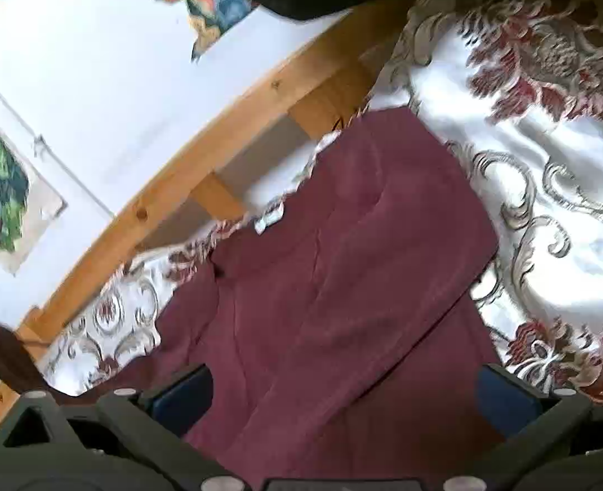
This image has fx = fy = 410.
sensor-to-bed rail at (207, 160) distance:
56.6 cm.
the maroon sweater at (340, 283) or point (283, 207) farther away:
Point (283, 207).
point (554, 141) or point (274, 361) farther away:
Point (274, 361).
